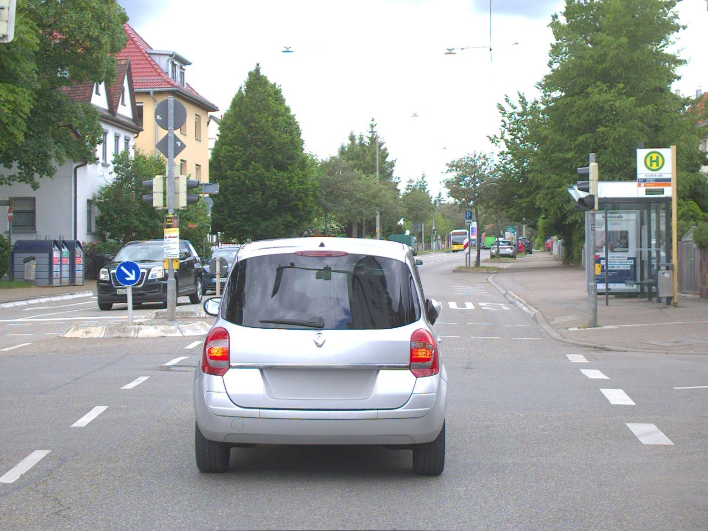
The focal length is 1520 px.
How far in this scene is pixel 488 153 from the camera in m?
72.9

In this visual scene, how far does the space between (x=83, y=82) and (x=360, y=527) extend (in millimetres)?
46334

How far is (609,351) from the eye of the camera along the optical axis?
23.7 meters

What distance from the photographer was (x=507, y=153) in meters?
73.7

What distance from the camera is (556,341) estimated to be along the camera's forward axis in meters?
26.4

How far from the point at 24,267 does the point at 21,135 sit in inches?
306

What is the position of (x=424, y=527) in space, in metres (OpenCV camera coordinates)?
(0.40, 1.47, 8.58)

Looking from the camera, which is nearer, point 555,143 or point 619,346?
point 619,346

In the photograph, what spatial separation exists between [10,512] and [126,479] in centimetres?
151

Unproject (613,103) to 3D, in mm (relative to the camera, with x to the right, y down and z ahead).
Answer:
(11379, -7063, 66827)

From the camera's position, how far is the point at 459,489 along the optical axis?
9857 mm

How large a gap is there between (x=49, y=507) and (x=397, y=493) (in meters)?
2.17

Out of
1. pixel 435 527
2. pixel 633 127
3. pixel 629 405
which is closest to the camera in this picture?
pixel 435 527

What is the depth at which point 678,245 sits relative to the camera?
3758cm

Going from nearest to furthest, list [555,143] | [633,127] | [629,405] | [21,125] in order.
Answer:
[629,405] < [21,125] < [633,127] < [555,143]

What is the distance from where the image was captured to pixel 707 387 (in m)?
17.4

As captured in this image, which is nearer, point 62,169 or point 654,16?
point 62,169

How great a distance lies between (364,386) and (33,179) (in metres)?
44.1

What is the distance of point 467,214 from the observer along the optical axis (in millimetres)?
73065

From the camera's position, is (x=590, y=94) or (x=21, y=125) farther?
(x=590, y=94)

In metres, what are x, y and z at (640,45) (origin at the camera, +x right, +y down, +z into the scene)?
(12.53, -9.56, 66.50)

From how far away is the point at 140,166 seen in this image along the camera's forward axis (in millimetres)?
63493

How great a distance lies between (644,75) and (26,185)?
27.5m
